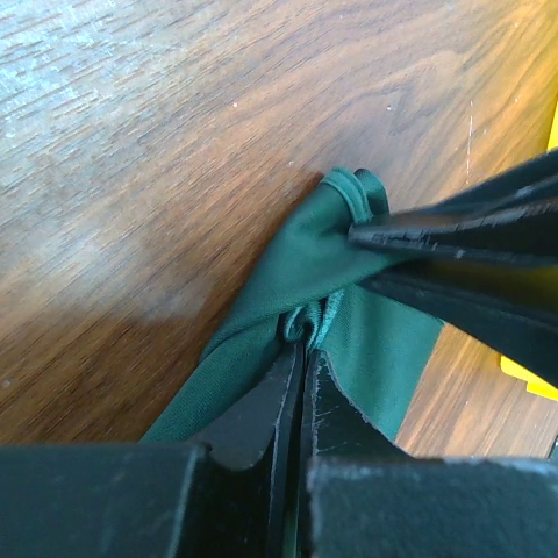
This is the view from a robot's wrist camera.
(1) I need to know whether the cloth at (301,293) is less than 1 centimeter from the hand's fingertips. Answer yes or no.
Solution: No
